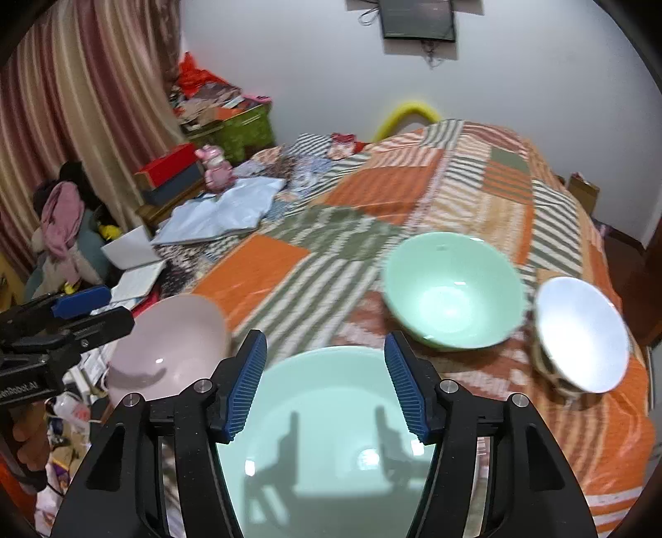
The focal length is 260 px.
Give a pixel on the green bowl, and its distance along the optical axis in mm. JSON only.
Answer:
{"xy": [453, 290], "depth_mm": 260}

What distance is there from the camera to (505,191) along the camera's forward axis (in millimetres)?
387

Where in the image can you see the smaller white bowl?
(578,330)

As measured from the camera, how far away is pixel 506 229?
33.9 centimetres

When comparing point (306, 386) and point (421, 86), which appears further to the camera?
point (421, 86)

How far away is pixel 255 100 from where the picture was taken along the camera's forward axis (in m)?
1.440

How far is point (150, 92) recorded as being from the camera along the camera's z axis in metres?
1.052

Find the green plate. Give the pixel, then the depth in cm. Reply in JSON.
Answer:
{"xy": [332, 434], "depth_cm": 17.2}

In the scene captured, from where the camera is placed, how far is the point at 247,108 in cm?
139.7

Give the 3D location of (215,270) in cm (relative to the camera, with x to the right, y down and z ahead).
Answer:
(-16.1, -0.7, 36.0)

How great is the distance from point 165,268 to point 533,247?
893 mm

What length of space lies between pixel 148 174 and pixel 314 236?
2.877 feet

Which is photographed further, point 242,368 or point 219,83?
point 219,83

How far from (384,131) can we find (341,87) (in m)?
0.393

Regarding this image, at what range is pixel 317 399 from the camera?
19.2 cm

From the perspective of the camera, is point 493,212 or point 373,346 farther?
point 493,212

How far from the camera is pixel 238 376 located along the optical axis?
82mm

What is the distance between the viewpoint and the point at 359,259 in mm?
328

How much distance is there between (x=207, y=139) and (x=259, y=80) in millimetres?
586

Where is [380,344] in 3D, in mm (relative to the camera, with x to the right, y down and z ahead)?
(53, 65, 229)
